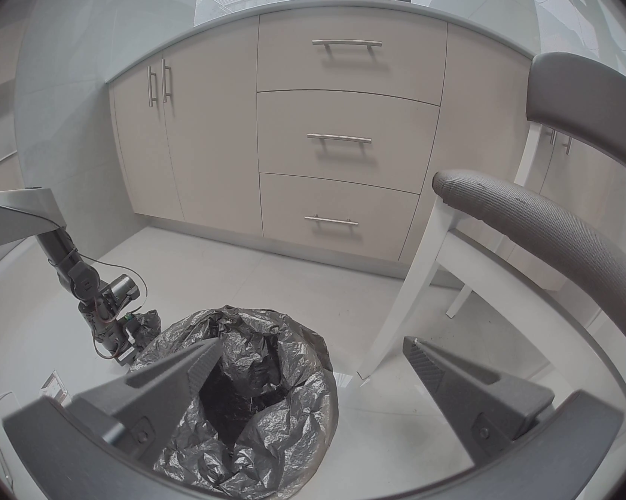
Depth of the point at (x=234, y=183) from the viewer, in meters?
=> roughly 0.564m
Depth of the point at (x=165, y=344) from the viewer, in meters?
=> roughly 0.185m
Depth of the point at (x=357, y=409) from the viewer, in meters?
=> roughly 0.338m
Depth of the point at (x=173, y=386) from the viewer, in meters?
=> roughly 0.049m
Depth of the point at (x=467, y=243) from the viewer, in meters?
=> roughly 0.160m
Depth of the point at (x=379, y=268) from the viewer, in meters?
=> roughly 0.679m
